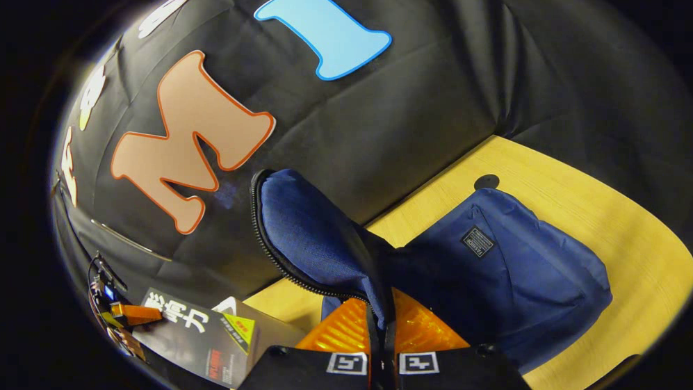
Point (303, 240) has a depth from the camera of 109 millimetres.
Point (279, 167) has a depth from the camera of 387 millimetres.
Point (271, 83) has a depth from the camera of 303 millimetres.
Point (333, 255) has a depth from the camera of 107 millimetres.
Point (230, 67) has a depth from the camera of 272 millimetres.
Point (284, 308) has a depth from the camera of 509 millimetres.
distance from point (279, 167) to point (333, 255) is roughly 316 millimetres
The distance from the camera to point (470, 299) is 194 millimetres.
